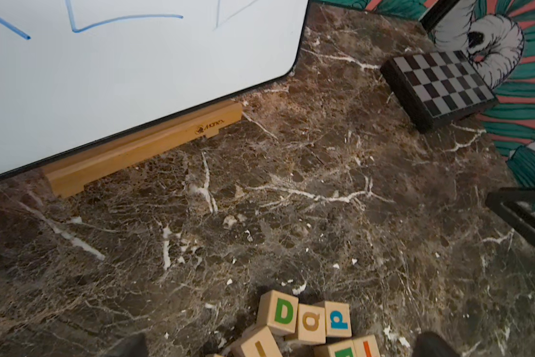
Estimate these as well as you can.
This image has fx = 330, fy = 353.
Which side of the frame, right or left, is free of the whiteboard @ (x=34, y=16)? right
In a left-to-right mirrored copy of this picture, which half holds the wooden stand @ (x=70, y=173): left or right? right
